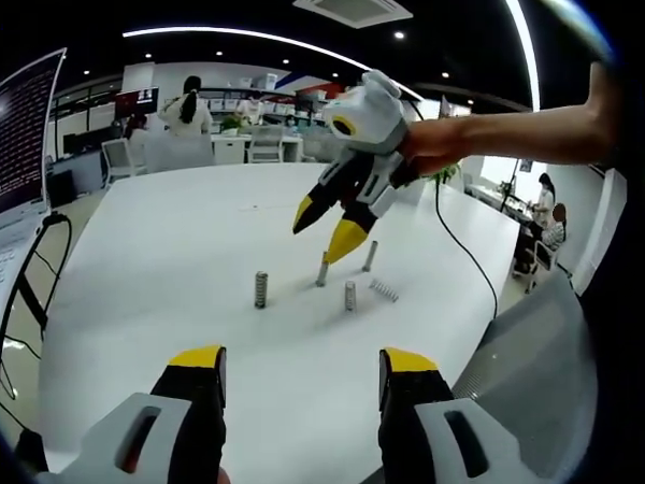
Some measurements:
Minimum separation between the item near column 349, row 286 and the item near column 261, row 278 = 115 mm
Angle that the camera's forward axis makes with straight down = 62 deg
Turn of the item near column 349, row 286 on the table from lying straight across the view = 87 deg
